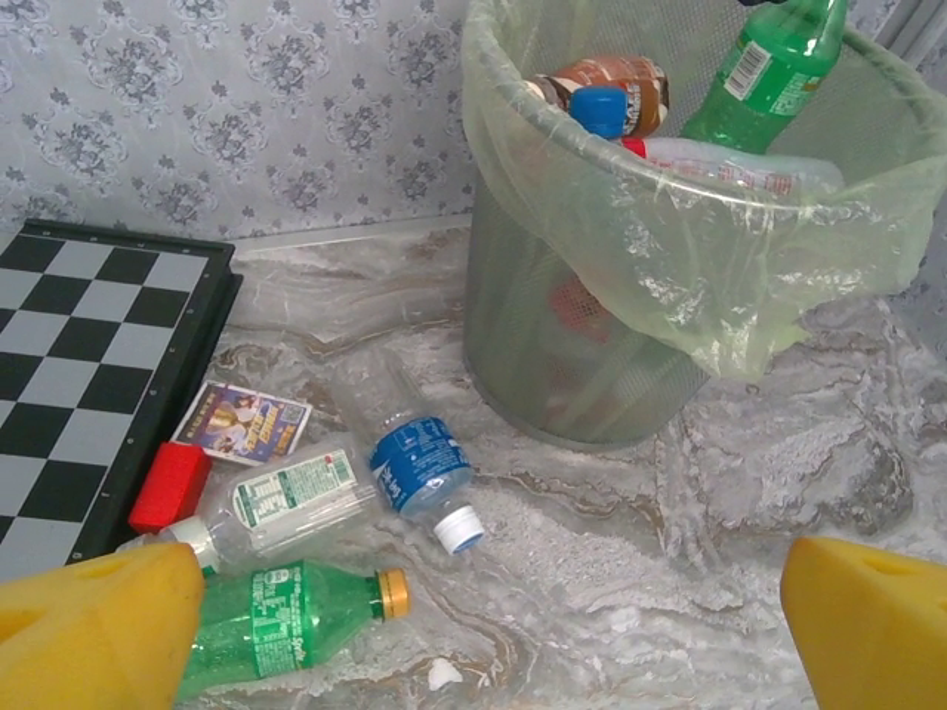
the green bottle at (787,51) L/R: Right.
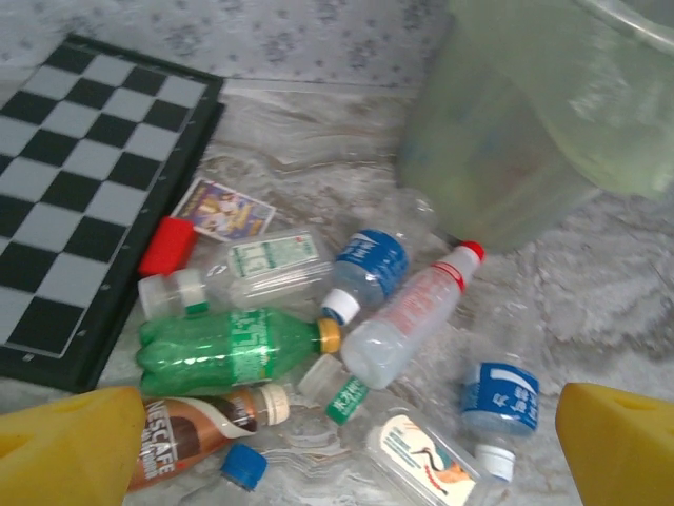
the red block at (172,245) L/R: Left.
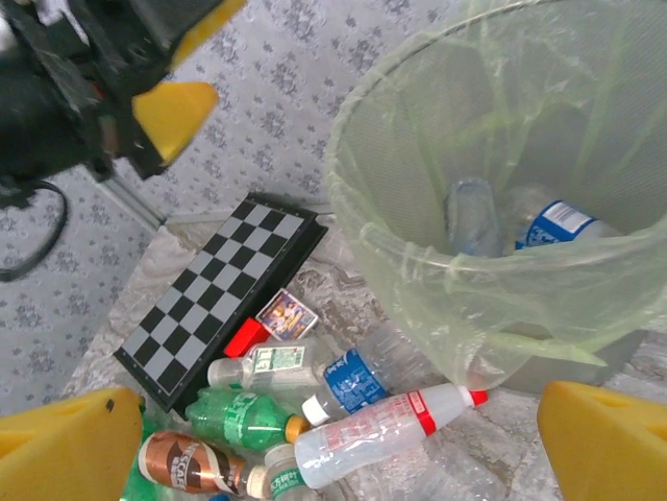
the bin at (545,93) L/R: Right.
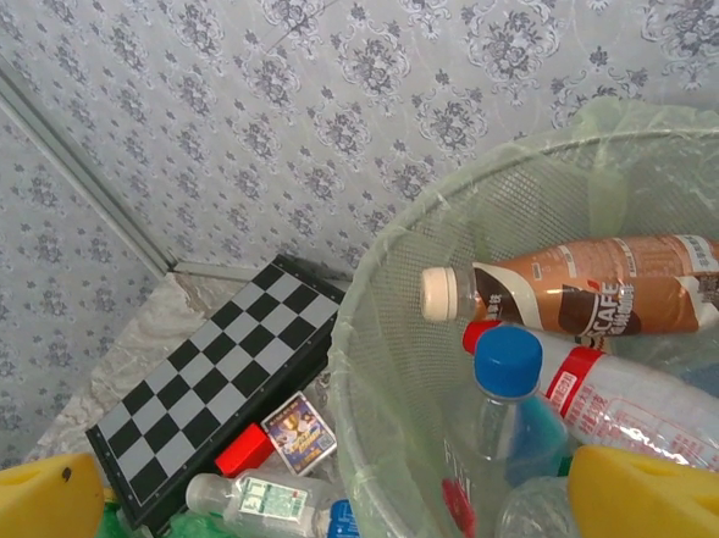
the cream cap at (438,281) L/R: Right.
